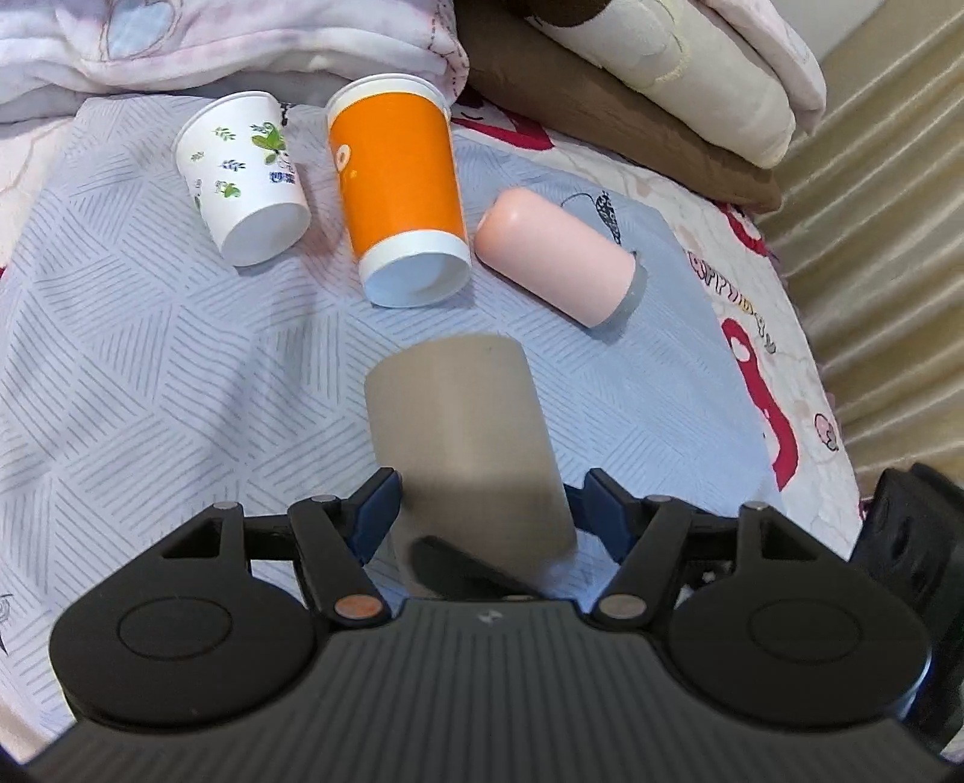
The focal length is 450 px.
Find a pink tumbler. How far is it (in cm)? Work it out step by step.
Location: (561, 259)
Edge pixels: (537, 298), (584, 223)
Span in pixels = √((584 - 537)² + (298 - 223)²) = 89 px
Physical span ≈ 6.1 cm
Depth = focal length · physical span / span in pixels = 450 · 6.1 / 89 = 30.8 cm
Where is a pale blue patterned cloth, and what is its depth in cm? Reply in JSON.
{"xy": [151, 362], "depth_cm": 17.4}
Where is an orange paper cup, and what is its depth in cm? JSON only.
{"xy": [398, 181], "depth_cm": 22.3}
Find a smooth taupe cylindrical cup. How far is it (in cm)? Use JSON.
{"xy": [464, 440], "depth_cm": 14.6}
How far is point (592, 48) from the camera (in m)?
0.394
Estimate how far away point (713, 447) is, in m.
0.352
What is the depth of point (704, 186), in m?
0.619
